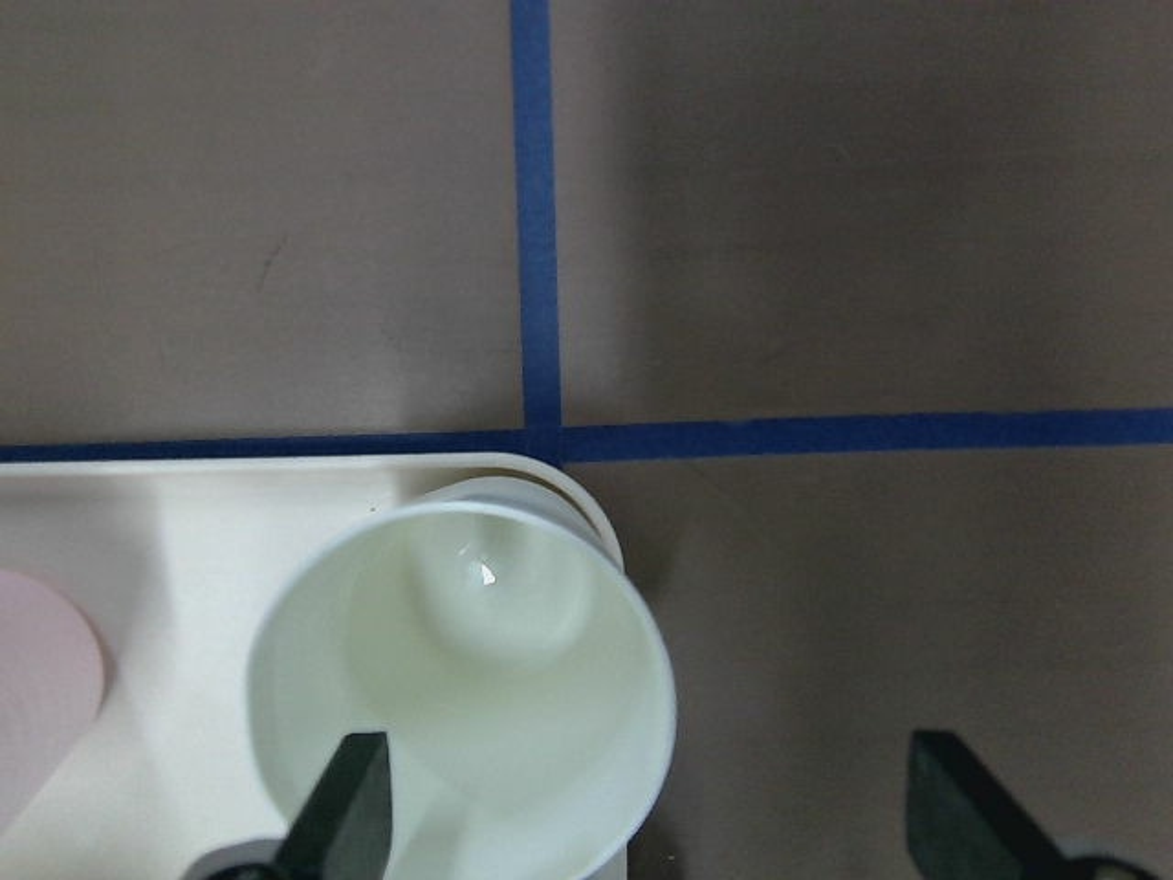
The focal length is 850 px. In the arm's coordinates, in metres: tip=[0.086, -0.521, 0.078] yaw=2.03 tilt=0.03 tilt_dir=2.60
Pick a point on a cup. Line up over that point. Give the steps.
Cup: pixel (470, 624)
Going straight down, the gripper lands at: (656, 748)
Error right in the picture ≈ -0.044 m
Error up in the picture ≈ 0.002 m
Picture right, in the arm's axes = (cos(yaw), sin(yaw)) = (cos(2.03), sin(2.03)) = (-0.443, 0.896)
Picture up, in the arm's axes = (-sin(yaw), cos(yaw)) = (-0.896, -0.443)
Move = error right * picture right + error up * picture up = -0.044 * (-0.443, 0.896) + 0.002 * (-0.896, -0.443) = (0.018, -0.040) m
Goal = tip + move = (0.086, -0.521) + (0.018, -0.040) = (0.104, -0.561) m
Distance to move = sqrt(0.018^2 + (-0.040)^2) = 0.044 m
Lined up before the move (within 0.02 m)? 0.044 >= 0.02, so no
